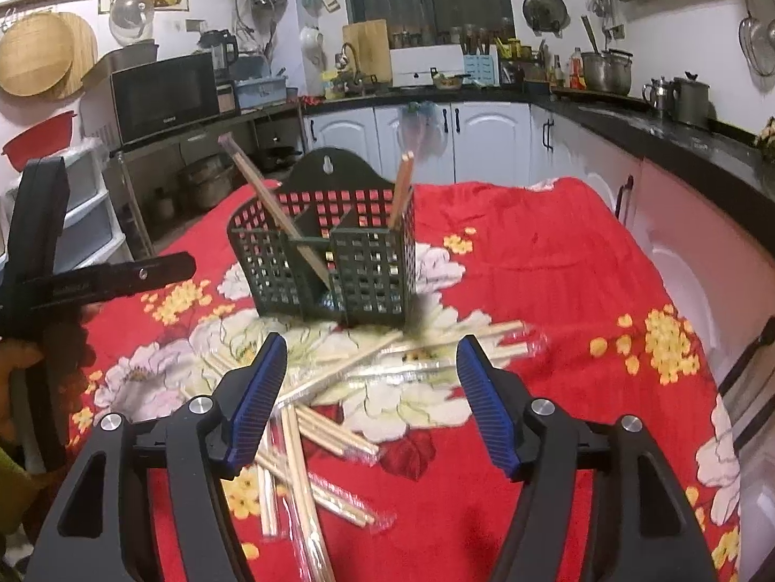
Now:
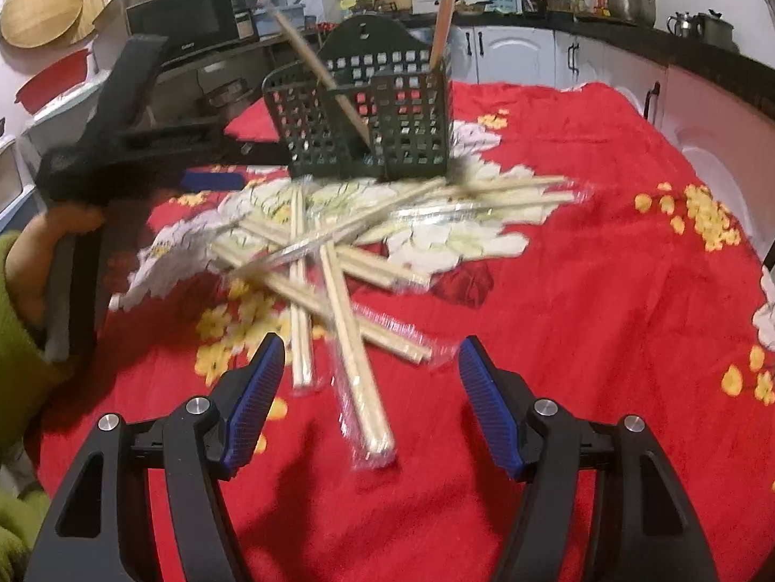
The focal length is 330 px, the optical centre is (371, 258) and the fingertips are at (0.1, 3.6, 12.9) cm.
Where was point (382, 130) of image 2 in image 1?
[342, 281]
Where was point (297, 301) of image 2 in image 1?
[262, 463]
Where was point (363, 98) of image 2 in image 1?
[324, 248]
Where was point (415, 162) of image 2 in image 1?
[374, 310]
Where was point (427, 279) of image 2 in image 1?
[376, 448]
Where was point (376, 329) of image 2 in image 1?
[327, 495]
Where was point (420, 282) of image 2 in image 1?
[369, 452]
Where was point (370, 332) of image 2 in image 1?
[322, 498]
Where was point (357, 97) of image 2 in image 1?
[318, 248]
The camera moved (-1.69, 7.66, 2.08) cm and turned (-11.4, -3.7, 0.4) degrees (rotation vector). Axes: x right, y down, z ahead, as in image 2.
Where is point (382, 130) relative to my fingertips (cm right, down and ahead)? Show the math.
Same point in image 1: (342, 281)
Lens distortion: too large to triangulate
Estimated depth ~ 28.1 cm
Right of the camera ~ 0.9 cm
Down from the camera ~ -11.5 cm
From the fingertips = (right, down, depth) - fingertips = (0.9, -11.5, 28.1) - (0.1, 3.6, 12.9) = (0.8, -15.1, 15.2) cm
Would closing now pinch that exact spot? no
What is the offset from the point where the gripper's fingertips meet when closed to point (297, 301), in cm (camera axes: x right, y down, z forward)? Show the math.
Same point in image 1: (262, 463)
Lens distortion: too large to triangulate
Estimated depth ~ 19.4 cm
Right of the camera ~ -4.5 cm
Down from the camera ~ 2.5 cm
From the fingertips = (right, down, depth) - fingertips = (-4.5, 2.5, 19.4) - (0.1, 3.6, 12.9) = (-4.6, -1.1, 6.5) cm
Would closing now pinch that exact spot? no
